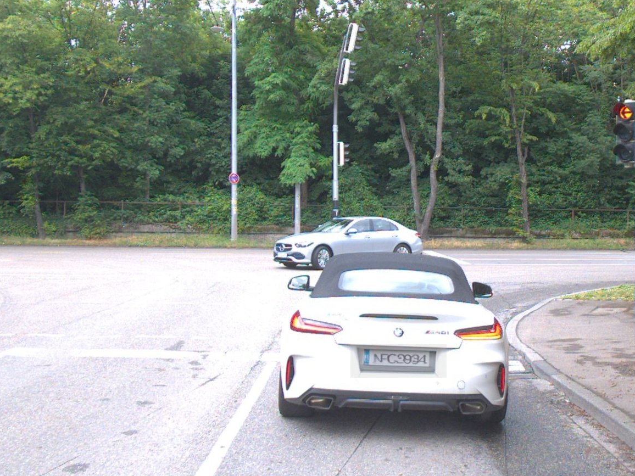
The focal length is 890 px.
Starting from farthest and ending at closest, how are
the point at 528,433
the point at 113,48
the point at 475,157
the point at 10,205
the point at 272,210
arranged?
the point at 10,205 > the point at 475,157 > the point at 272,210 > the point at 113,48 > the point at 528,433

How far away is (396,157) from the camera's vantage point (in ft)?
128

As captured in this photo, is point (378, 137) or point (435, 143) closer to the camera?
point (435, 143)

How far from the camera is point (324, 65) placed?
37.8 metres

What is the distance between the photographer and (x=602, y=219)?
130 feet

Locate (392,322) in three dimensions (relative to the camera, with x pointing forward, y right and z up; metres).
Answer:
(6.41, 0.54, -0.58)

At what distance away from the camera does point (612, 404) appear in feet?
24.7

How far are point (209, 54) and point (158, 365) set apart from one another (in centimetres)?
3325

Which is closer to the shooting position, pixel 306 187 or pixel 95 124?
pixel 95 124

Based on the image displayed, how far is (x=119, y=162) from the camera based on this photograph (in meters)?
39.1

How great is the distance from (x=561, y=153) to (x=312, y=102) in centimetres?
1135

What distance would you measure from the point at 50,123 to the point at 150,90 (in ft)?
14.5

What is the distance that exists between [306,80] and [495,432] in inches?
1339

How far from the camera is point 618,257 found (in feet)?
102

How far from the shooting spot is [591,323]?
13.1 meters

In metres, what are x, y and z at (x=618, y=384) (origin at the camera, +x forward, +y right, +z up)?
(8.34, 2.89, -1.35)

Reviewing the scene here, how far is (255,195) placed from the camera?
39.6 meters

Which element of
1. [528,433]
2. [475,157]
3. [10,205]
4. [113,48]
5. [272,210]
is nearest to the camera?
[528,433]

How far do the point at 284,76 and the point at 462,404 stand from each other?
110 feet

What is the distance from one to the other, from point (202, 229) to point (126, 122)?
5.44 m

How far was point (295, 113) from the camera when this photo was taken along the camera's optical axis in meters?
40.0

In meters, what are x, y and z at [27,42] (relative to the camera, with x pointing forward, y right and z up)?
(36.72, -11.67, 7.53)

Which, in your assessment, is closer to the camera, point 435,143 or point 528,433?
point 528,433
